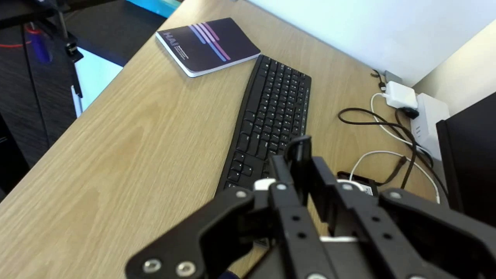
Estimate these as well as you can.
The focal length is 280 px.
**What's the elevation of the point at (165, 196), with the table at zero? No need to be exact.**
The point at (165, 196) is 0 centimetres above the table.

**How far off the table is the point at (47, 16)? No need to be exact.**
Measured up from the table, the point at (47, 16) is at 7 centimetres.

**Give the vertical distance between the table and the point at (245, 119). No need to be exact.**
Measured up from the table, the point at (245, 119) is at 2 centimetres.

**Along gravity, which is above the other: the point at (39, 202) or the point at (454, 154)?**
The one that's higher is the point at (454, 154).

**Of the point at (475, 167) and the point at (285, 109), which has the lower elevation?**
Of the point at (475, 167) and the point at (285, 109), the point at (285, 109) is lower.

